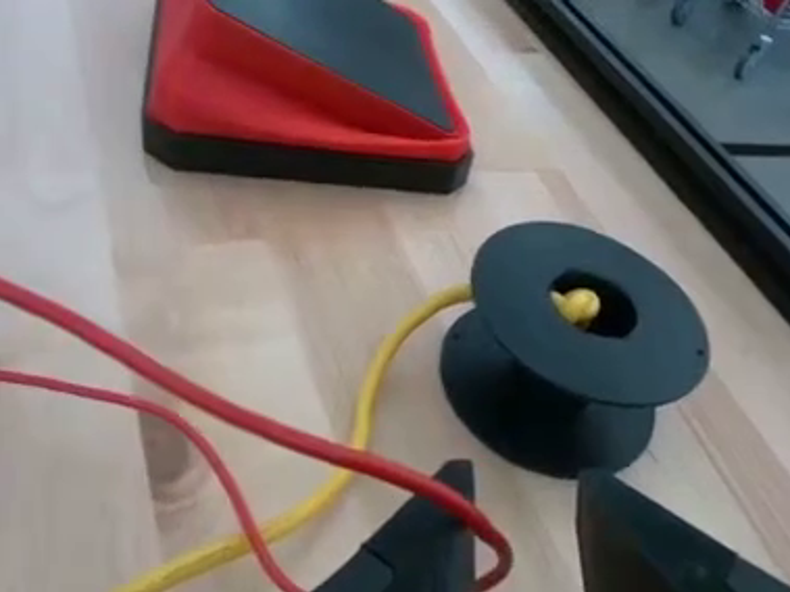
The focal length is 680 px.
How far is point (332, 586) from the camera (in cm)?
6.6
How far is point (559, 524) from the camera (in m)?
0.174
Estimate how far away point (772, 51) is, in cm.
285.3
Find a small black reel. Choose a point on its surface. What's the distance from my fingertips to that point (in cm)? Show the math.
Where the fingertips would meet: at (531, 494), depth ~ 10.9 cm
Small black reel: at (557, 386), depth ~ 15.8 cm
Forward = object depth - fingertip depth = 15.8 - 10.9 = 4.9 cm
Right of the fingertips ~ 1.1 cm
Down from the fingertips ~ -1.7 cm
Distance = sqrt(forward**2 + right**2 + down**2) = sqrt(4.9**2 + 1.1**2 + (-1.7)**2) = 5.3 cm
